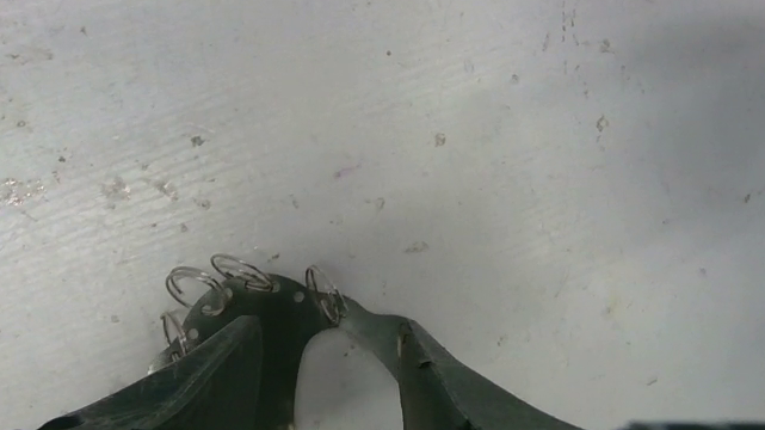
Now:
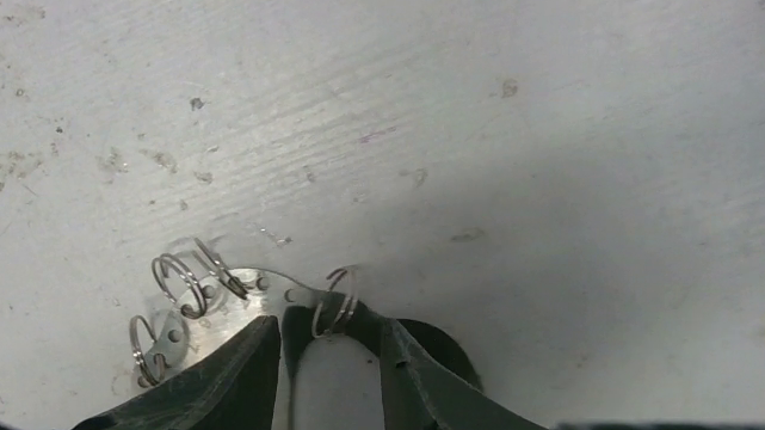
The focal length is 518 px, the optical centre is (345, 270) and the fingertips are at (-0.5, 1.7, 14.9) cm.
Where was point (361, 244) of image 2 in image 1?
[336, 257]
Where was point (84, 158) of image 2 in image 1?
[86, 185]
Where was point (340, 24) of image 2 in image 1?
[317, 85]
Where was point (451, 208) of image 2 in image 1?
[403, 227]
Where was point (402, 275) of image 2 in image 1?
[369, 281]
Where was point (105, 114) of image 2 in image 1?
[110, 146]
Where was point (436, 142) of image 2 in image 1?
[390, 178]
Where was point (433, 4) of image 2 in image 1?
[385, 75]
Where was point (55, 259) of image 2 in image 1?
[51, 281]
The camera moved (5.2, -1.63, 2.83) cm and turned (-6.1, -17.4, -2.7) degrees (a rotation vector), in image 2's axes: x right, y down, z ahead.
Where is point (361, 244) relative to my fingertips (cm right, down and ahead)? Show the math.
In image 1: (336, 257)
Lens distortion: small
With the camera's turn undone = (336, 257) rotated by (6.1, 17.4, 2.7) degrees = (500, 203)
Parallax in x = 500 - 361 = 139 px
Pixels from centre = 500 - 345 = 155 px
Depth = (focal length * move right - pixels from centre * move ahead) / parallax = (518 * 5.2 - 155 * 2.83) / 139 = (2693.6 - 438.65) / 139 = 2254.95 / 139 = 16.2 cm
Right of the camera = (x - centre x) * depth / focal length = (361 - 345) * 16.2 / 518 = 0.5 cm
Down from the camera = (y - centre y) * depth / focal length = (244 - 270) * 16.2 / 518 = -0.8 cm
From the fingertips = (right, down, depth) - fingertips = (0.5, -0.8, 16.2) - (-0.5, 1.7, 14.9) = (1.0, -2.5, 1.3) cm
Between the fingers? no
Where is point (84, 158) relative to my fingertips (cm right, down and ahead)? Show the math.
In image 1: (86, 185)
Lens distortion: small
With the camera's turn undone = (86, 185) rotated by (6.1, 17.4, 2.7) degrees = (263, 130)
Parallax in x = 263 - 84 = 179 px
Pixels from centre = 263 - 345 = -82 px
Depth = (focal length * move right - pixels from centre * move ahead) / parallax = (518 * 5.2 - (-82) * 2.83) / 179 = (2693.6 - (-232.06)) / 179 = 2925.66 / 179 = 16.3 cm
Right of the camera = (x - centre x) * depth / focal length = (84 - 345) * 16.3 / 518 = -8.2 cm
Down from the camera = (y - centre y) * depth / focal length = (158 - 270) * 16.3 / 518 = -3.5 cm
From the fingertips = (right, down, depth) - fingertips = (-8.2, -3.5, 16.3) - (-0.5, 1.7, 14.9) = (-7.7, -5.2, 1.4) cm
Between the fingers? no
